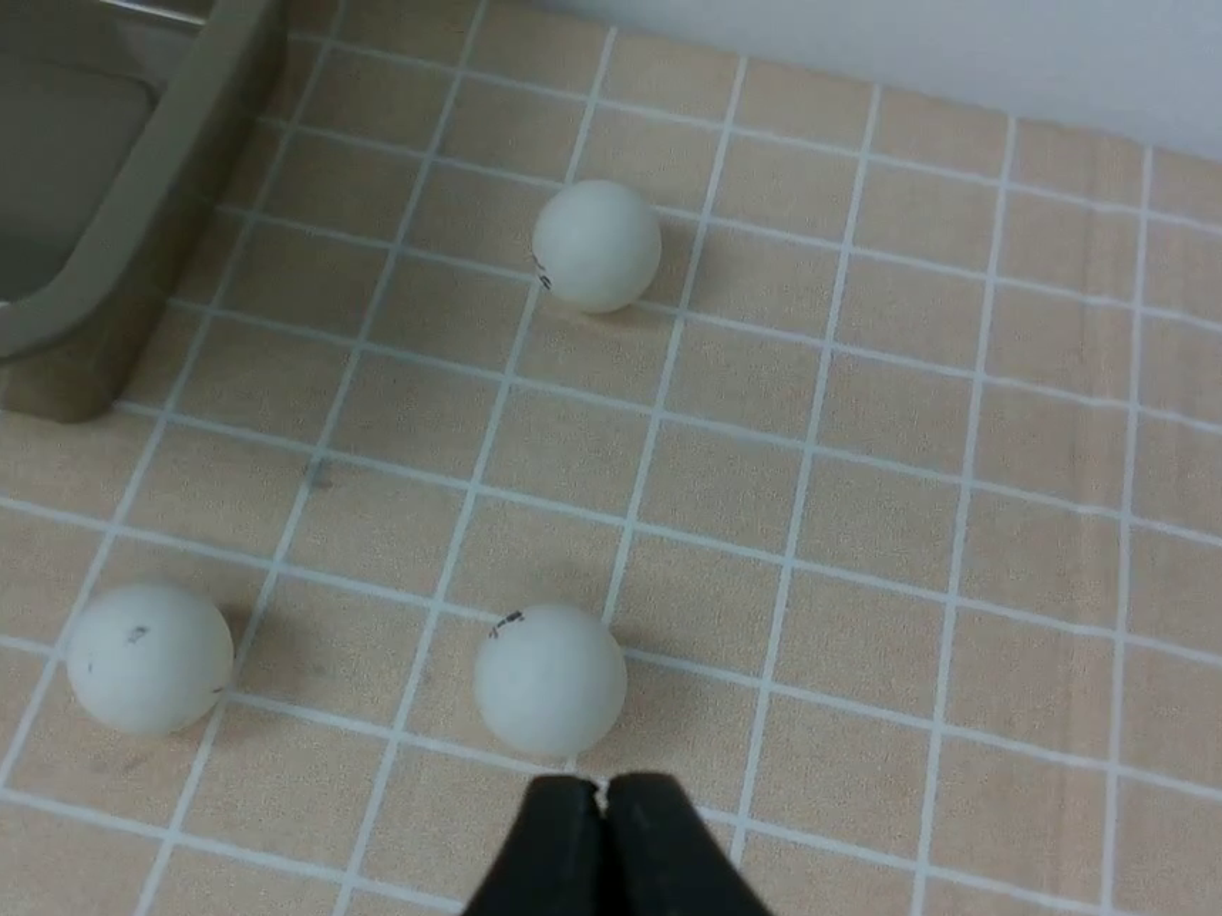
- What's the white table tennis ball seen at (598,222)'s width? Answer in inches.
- 1.5 in
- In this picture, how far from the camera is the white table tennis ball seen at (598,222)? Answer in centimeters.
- 38.5 cm
